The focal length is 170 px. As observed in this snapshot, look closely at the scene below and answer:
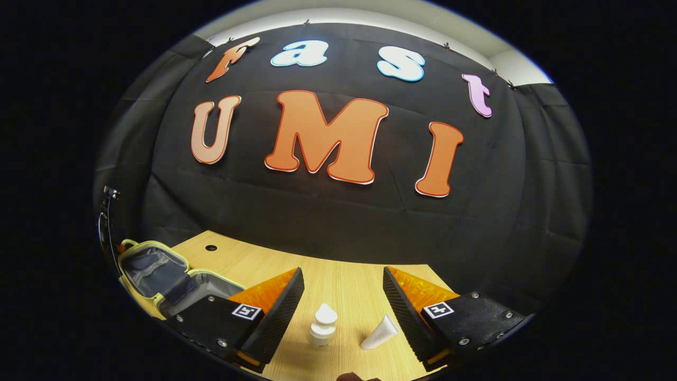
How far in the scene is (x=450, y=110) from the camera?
434 millimetres

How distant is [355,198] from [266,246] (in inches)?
16.41

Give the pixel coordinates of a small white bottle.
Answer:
(323, 330)

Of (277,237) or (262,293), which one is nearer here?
(262,293)

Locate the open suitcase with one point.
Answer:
(158, 274)

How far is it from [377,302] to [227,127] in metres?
0.812

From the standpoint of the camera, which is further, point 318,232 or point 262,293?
point 318,232

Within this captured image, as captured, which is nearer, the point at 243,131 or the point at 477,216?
the point at 243,131

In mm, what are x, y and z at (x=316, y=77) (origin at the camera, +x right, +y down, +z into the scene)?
(-81, -439, 421)

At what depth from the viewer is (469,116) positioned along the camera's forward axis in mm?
432

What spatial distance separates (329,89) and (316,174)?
0.314 m

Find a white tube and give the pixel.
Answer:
(379,334)

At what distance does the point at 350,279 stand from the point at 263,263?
31.1 centimetres

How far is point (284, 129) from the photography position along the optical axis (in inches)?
17.94

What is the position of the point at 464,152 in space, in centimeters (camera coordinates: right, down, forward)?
(44.4, -17.7, 47.2)

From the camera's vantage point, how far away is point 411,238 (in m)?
0.582

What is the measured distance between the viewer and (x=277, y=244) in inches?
23.51

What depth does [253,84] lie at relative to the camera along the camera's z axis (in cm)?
41.9

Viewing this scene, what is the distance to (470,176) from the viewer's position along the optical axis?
496 mm

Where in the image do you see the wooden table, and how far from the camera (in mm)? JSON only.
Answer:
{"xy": [338, 280], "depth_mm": 502}

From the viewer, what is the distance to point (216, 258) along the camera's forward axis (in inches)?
17.38
